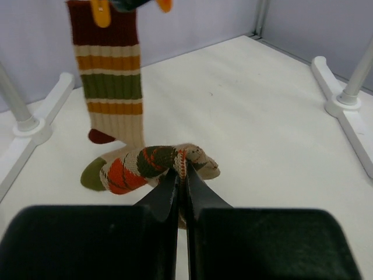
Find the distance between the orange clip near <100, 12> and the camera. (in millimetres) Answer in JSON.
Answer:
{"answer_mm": 206}
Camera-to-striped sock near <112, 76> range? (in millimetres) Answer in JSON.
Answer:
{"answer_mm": 254}
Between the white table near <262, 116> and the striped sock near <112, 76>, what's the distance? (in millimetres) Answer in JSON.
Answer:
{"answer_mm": 309}
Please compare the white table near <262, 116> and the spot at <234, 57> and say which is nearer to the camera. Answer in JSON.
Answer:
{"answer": "white table near <262, 116>"}
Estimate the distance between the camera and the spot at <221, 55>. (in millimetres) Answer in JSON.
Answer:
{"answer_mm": 640}
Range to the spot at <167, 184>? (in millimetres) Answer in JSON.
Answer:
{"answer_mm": 103}
